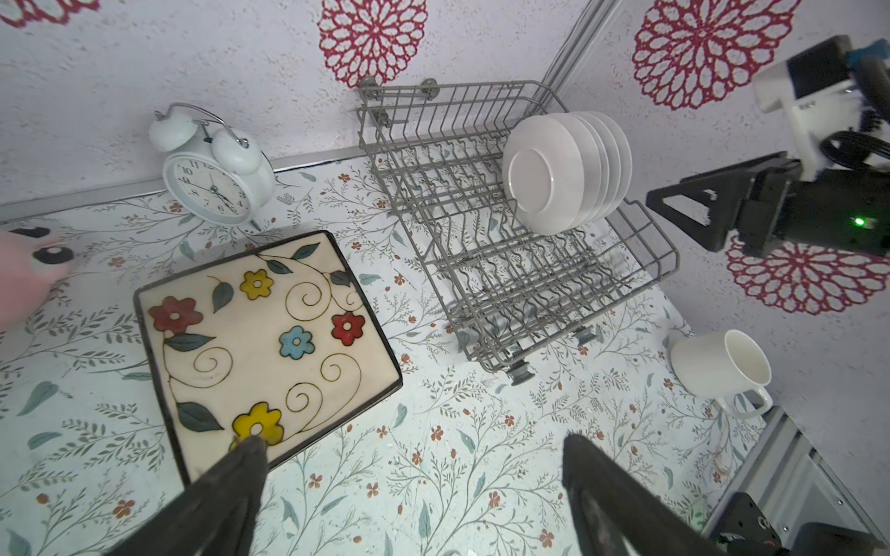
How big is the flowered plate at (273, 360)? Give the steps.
Real size ≈ 21.1 cm
Edge pixels: (238, 255), (299, 450)
Size in pixels = √((299 − 238)² + (450 − 255)²) = 204 px
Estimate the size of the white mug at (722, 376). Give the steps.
Real size ≈ 14.2 cm
Edge pixels: (713, 332), (731, 414)
Size in pixels = √((731 − 713)² + (414 − 332)²) = 84 px
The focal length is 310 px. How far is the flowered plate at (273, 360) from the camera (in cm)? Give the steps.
Depth = focal length × real size / size in pixels = 310 × 21.1 / 204 = 32.1 cm
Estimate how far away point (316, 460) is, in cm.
33.8
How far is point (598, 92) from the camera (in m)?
0.67
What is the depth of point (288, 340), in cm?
34.4
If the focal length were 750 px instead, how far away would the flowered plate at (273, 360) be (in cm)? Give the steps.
Depth = focal length × real size / size in pixels = 750 × 21.1 / 204 = 77.6 cm
